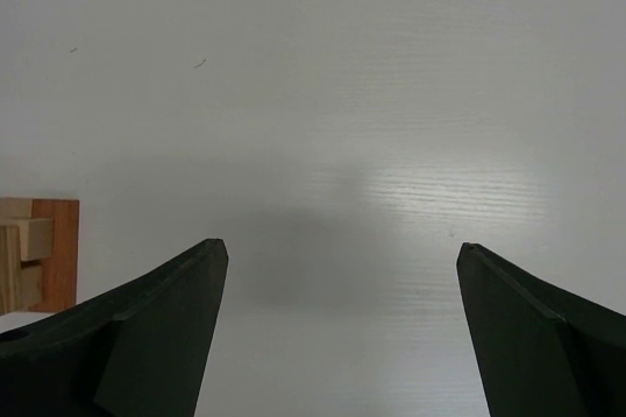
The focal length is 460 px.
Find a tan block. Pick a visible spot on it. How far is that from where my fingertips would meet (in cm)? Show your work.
Where the fingertips would meet: pixel (338, 254), depth ≈ 14.9 cm
Tan block: pixel (37, 231), depth ≈ 33.8 cm
Ahead = object depth − fingertip depth = 33.8 − 14.9 = 18.9 cm
Right of the fingertips ≈ -22.8 cm
Down from the fingertips ≈ 1.1 cm
Straight-line distance = √(ahead² + right² + down²) = √(18.9² + (-22.8)² + 1.1²) = 29.6 cm
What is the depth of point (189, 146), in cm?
37.0
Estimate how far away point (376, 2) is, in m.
0.371
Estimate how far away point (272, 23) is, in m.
0.371
